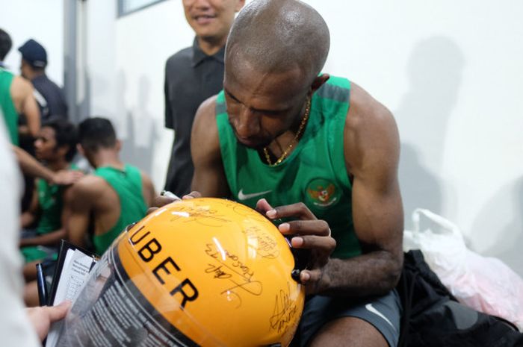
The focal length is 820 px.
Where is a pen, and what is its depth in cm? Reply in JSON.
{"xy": [41, 286], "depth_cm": 125.2}
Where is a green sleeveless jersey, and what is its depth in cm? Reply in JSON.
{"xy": [299, 167], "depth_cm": 152.2}
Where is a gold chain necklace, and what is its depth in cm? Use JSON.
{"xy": [293, 139], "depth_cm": 153.2}
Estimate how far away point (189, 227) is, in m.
1.13
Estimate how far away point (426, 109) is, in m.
2.04
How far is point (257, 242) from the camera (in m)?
1.14
